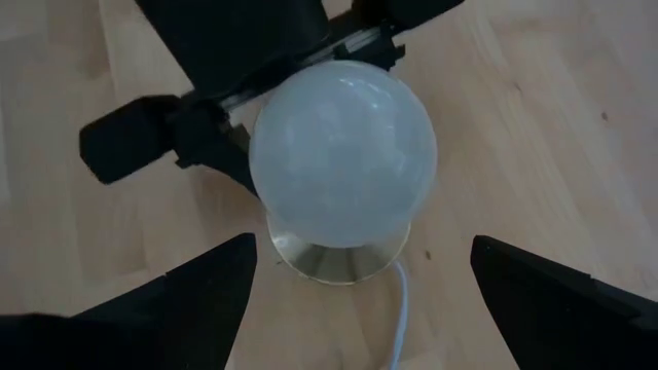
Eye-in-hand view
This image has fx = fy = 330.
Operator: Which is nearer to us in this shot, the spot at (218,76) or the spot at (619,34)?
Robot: The nearer one is the spot at (218,76).
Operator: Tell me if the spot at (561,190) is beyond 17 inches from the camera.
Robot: No
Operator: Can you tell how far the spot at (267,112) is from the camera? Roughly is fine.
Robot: Close to 4 inches.
